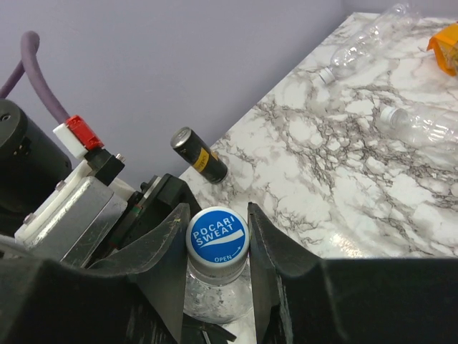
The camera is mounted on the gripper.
In real life, the can at (x=187, y=143) is about 15.2 cm long.
A gripper closing on the white cap at (x=218, y=232) needs an opening of about 2.7 cm.
The white cap at (x=218, y=232) lies at roughly 12.7 cm from the camera.
Measured across, the can at (x=187, y=143) comes to 5.0 cm.
The distance from the bottle at (x=395, y=23) to the white cap at (x=218, y=232) is 65.6 cm.
